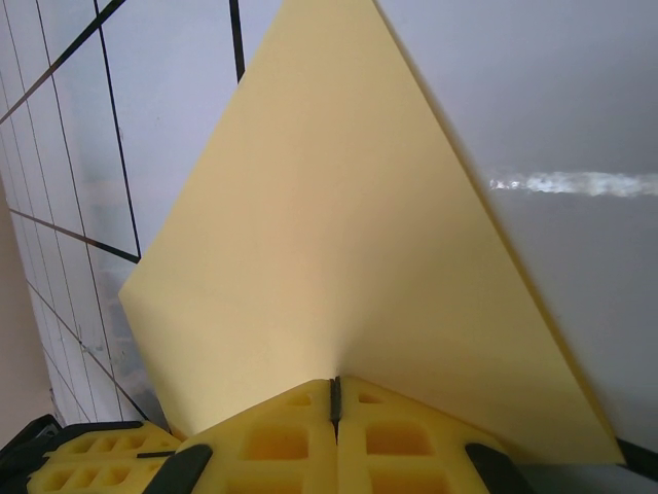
How far does the camera sit from the point at <490, 439> in mm? 64 millimetres
Out of the point at <567, 308> and the point at <101, 146>, which is closer in? the point at <567, 308>
I'd like to know the distance between the point at <442, 262> and the point at <567, 308>. Report lengths in mm. 20 millimetres
depth of the point at <442, 262>
Report lengths in mm. 68 millimetres
Camera distance of the point at <534, 163> in mm? 55 millimetres
